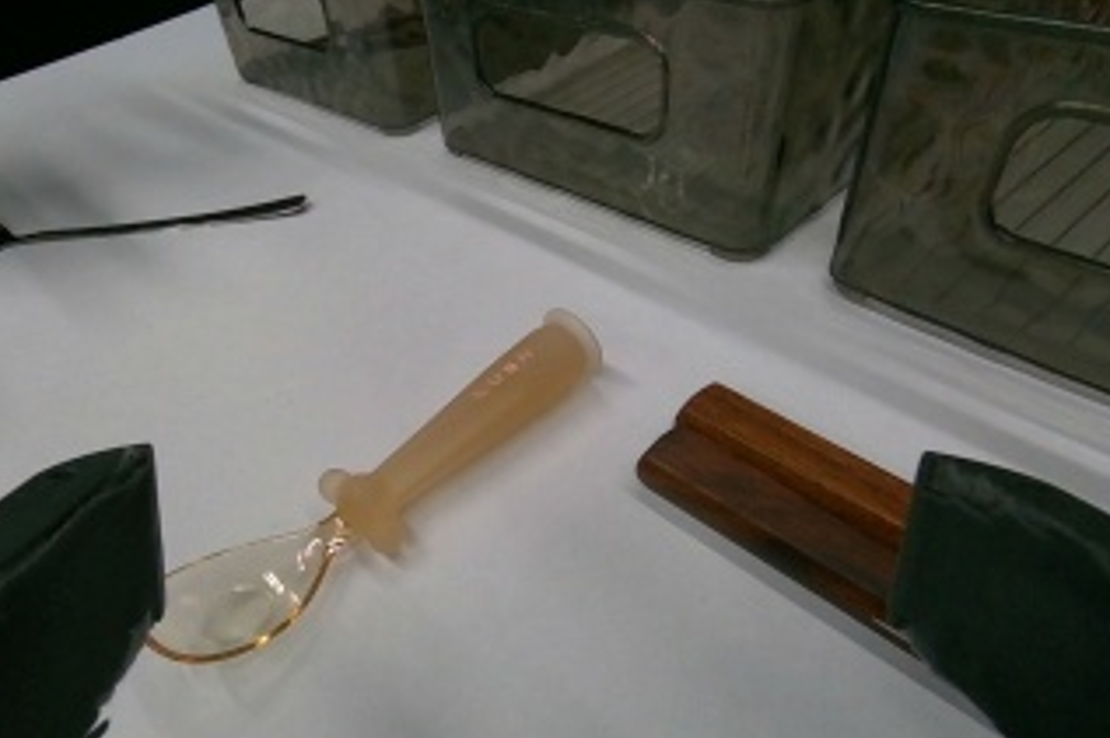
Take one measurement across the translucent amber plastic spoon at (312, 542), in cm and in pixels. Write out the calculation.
Physical size ≈ 12.6 cm
Endpoints: (159, 648), (595, 350)
Apparent size = √((595 − 159)² + (648 − 350)²) = 528 px
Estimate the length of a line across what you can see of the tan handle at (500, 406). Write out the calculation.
Physical size ≈ 8.0 cm
Endpoints: (345, 523), (594, 336)
Apparent size = √((594 − 345)² + (523 − 336)²) = 311 px
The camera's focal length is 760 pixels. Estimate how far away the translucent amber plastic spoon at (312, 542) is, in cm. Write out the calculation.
Depth = focal length × physical size ÷ apparent size = 760 × 12.6 ÷ 528 = 18.1 cm
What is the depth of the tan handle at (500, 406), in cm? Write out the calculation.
Depth = focal length × physical size ÷ apparent size = 760 × 8.0 ÷ 311 = 19.5 cm
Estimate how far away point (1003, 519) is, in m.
0.07
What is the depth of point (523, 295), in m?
0.24
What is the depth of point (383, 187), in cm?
30.3
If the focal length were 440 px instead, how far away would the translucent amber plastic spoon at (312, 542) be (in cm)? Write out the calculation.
Depth = focal length × physical size ÷ apparent size = 440 × 12.6 ÷ 528 = 10.5 cm
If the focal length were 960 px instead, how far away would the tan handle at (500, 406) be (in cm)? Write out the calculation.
Depth = focal length × physical size ÷ apparent size = 960 × 8.0 ÷ 311 = 24.7 cm
